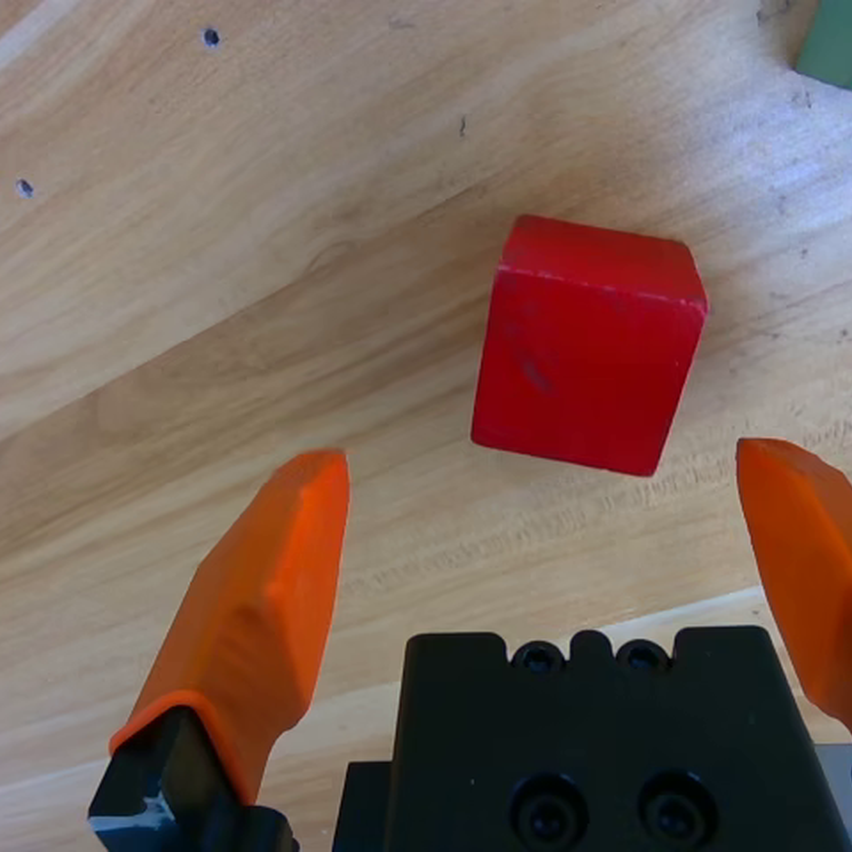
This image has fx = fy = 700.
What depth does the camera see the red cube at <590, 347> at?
0.133m
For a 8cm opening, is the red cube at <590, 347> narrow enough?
yes
